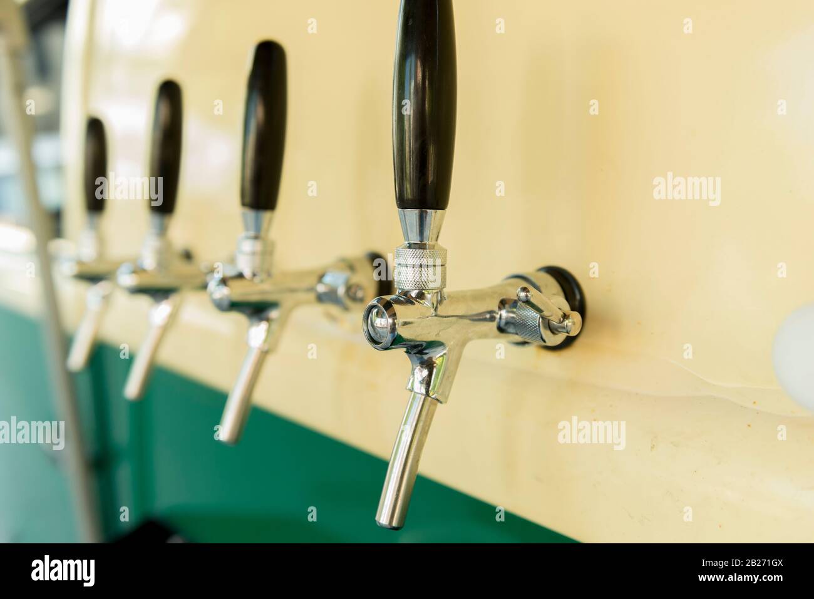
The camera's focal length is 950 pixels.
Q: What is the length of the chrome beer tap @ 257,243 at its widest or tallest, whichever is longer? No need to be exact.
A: roughly 25 centimeters
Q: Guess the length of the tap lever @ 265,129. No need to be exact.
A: roughly 10 centimeters
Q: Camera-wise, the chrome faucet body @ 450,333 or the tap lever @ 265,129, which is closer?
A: the chrome faucet body
